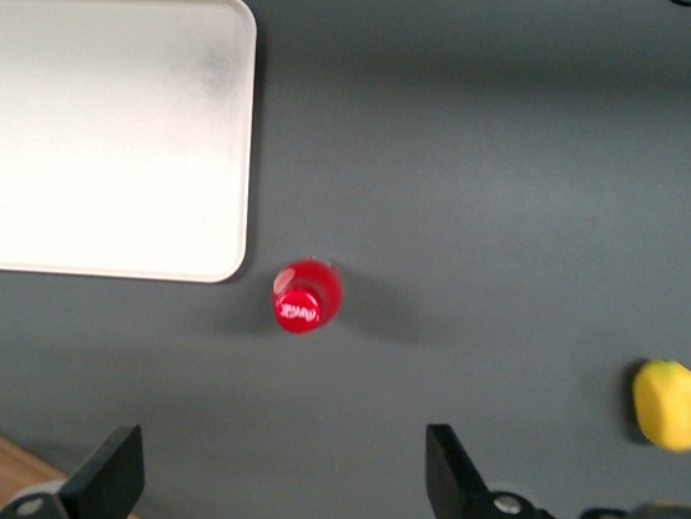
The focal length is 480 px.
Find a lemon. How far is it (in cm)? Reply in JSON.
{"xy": [667, 392], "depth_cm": 41.5}
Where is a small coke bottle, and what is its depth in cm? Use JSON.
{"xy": [307, 290], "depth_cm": 28.7}
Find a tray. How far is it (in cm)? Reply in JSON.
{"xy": [76, 119], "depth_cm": 46.0}
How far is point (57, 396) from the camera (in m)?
0.48
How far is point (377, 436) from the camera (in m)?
0.47
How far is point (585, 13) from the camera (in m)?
0.44
